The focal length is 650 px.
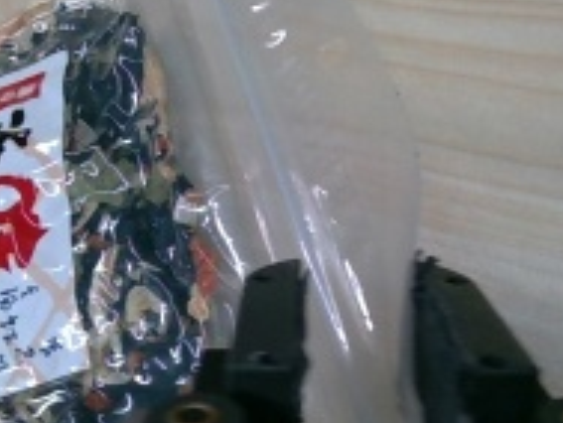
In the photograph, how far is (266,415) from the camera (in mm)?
75

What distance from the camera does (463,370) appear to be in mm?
73

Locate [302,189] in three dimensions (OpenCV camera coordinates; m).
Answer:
(0.005, -0.005, 0.142)

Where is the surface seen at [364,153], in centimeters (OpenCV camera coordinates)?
(1.9, -1.3, 14.7)

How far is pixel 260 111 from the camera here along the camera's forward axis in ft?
0.532

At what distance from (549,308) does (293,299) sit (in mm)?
58

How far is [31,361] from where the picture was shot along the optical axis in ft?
0.455

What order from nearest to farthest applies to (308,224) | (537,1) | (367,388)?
(367,388)
(308,224)
(537,1)

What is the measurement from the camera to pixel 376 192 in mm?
136

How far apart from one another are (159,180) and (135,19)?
0.193 feet

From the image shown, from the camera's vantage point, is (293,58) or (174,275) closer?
(174,275)

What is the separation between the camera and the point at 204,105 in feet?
0.546

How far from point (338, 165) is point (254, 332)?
0.222ft

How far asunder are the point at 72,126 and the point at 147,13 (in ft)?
0.147

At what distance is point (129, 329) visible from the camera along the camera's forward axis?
0.137m

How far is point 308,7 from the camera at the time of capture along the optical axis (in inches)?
6.99

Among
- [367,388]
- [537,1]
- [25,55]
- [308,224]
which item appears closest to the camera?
[367,388]

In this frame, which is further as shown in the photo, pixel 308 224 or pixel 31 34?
pixel 31 34

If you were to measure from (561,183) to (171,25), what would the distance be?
0.368 feet

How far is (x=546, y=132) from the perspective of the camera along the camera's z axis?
0.455 ft

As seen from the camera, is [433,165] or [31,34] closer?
[433,165]

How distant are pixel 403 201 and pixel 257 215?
0.104 ft

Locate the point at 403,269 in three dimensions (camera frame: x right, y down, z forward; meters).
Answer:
(0.023, 0.011, 0.120)
